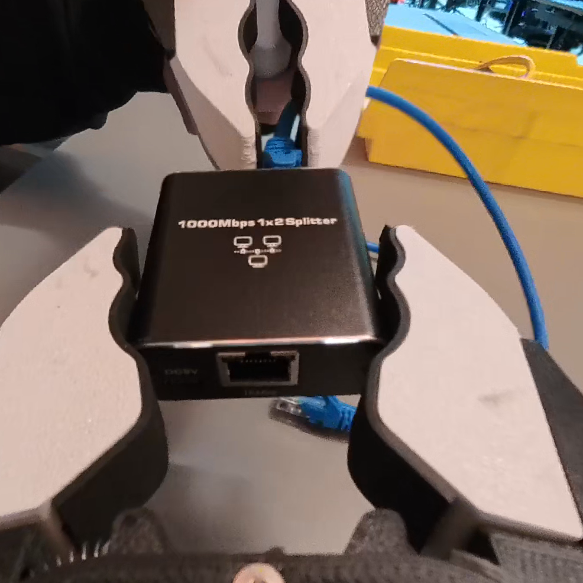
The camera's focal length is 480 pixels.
- How long would a straight line from the surface at (415, 418) to the surface at (375, 260) be? Report lengths in meters. Leave out the unit.
= 0.264
- How long would a straight line from the surface at (351, 279) to the surface at (366, 231) be? Report lengths in meters. Leave out the unit.
= 0.272
- How long would a straight line from the surface at (62, 544) to the surface at (61, 5) be? Report lengths in meters. Leave out the unit.
= 0.276
- How far is the surface at (61, 5) from where the picture was taken? Report lengths in meters. Leave out the unit.
= 0.241
- How far is the surface at (351, 279) from where the picture was taken? Report lengths in meters. Leave out the unit.
= 0.104
- The surface at (296, 252) — depth? Report lengths in meters. Leave out the unit.
= 0.109
- Which one is closer up, the surface at (366, 231) or the surface at (62, 544)?
= surface at (62, 544)
